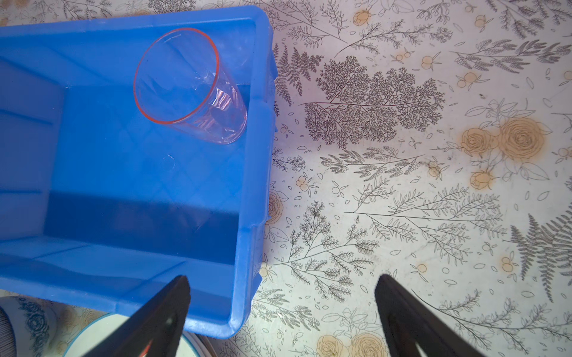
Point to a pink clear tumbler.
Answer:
(191, 89)

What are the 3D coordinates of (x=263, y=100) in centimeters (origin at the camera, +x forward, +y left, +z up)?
(15.8, 1.5, 5.4)

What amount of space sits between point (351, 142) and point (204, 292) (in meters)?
0.21

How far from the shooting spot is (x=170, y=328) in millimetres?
82

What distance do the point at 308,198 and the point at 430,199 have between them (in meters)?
0.13

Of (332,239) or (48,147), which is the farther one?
(48,147)

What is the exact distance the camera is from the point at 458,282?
0.21 metres

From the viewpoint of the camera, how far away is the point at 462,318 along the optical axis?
0.20 m

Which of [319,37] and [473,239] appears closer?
[473,239]

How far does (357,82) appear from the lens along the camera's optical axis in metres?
0.24

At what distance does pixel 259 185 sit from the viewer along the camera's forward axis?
15.2 cm

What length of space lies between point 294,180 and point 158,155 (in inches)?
7.35

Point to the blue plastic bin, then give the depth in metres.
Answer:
(253,155), 0.154 metres

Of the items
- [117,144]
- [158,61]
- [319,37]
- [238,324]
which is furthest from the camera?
[117,144]

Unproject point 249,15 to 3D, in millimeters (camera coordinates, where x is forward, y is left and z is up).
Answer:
(166, 28, 123)

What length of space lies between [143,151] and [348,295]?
0.31 meters

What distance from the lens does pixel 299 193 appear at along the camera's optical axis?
0.24 metres

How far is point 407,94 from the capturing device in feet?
0.76

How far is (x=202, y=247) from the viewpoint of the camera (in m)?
0.25
